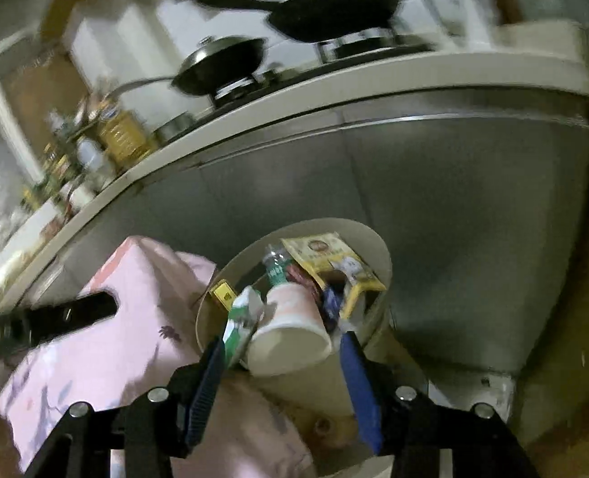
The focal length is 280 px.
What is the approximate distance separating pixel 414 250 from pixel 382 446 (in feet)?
1.39

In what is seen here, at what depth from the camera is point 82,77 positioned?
38.36 inches

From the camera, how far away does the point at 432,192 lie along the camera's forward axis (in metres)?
0.36

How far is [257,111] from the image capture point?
1.361 ft

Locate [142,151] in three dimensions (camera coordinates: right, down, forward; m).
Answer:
(-0.616, -0.381, 0.986)

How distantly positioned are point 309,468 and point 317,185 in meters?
0.41

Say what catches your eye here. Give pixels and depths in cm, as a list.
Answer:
- bin (373, 245): 27.7 cm
- cup (290, 327): 19.6 cm

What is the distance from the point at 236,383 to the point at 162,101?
1.32 m

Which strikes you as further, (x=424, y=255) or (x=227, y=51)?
(x=227, y=51)

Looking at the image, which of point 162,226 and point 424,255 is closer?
point 424,255

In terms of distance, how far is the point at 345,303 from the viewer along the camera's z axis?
0.805 ft

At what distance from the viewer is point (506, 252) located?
1.121 feet

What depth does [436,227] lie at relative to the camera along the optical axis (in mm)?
392

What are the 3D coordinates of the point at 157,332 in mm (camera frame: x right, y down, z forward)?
(-131, 87, 232)

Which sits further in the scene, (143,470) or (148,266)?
(148,266)

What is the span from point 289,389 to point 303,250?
5.63 inches

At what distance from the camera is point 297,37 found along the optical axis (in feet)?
1.62

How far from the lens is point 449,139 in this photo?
0.30 m
